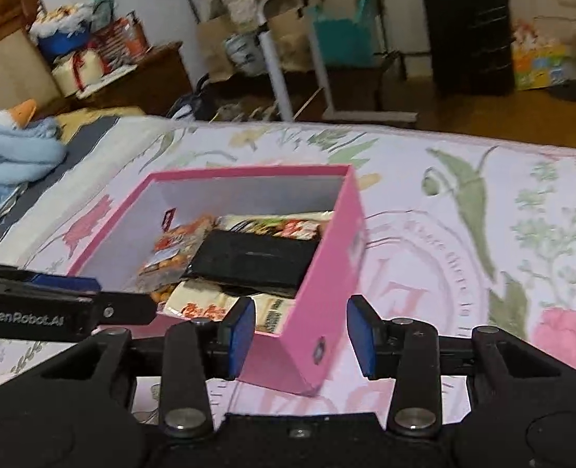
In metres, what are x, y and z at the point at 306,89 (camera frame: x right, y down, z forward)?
(0.073, -0.580, 1.493)

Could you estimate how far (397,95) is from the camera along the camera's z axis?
5.299ft

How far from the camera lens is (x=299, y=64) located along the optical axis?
158.8 cm

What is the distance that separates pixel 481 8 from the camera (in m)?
1.19

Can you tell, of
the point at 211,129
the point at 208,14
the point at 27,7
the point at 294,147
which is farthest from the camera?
the point at 208,14

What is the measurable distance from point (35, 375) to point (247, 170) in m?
0.40

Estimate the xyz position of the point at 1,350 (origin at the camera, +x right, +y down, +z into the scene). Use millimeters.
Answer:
(-482, 201, 502)

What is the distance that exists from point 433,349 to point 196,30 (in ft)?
7.03

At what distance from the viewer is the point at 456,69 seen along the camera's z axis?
143.7 centimetres

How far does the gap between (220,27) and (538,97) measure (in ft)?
4.98

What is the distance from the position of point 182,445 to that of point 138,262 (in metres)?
0.49

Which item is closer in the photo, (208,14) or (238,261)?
(238,261)

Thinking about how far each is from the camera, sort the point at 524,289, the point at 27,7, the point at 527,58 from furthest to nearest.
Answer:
the point at 527,58, the point at 27,7, the point at 524,289

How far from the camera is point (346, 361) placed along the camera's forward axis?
1.161ft

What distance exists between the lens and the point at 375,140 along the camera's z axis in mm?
621

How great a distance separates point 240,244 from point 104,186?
0.56 metres

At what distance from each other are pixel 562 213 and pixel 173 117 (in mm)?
1250

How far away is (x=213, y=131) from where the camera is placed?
0.81 metres

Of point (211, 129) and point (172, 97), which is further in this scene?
point (172, 97)

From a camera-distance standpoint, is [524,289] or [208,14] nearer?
[524,289]

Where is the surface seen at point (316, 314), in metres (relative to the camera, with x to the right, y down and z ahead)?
(0.024, 0.067, 0.316)

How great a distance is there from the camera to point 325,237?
0.32m

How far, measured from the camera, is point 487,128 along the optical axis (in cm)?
130.7
